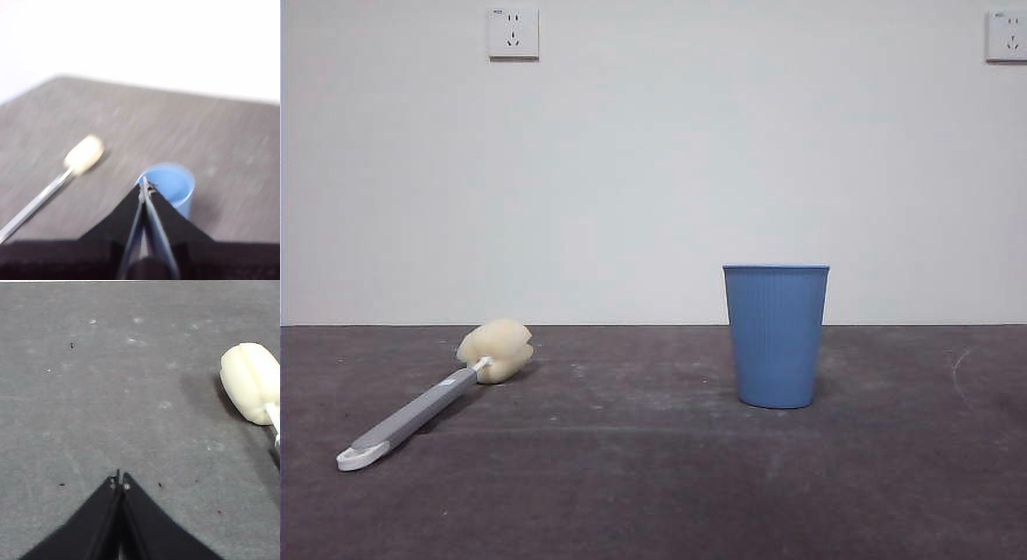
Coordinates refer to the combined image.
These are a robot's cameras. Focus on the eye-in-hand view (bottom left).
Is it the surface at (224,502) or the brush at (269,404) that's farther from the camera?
brush at (269,404)

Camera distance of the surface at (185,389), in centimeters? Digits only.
41.5

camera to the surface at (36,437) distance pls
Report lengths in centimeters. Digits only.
34.0

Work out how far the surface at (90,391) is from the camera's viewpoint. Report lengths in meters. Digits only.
0.406

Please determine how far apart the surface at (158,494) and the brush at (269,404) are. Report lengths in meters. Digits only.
0.131

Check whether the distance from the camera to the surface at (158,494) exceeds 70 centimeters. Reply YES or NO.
NO

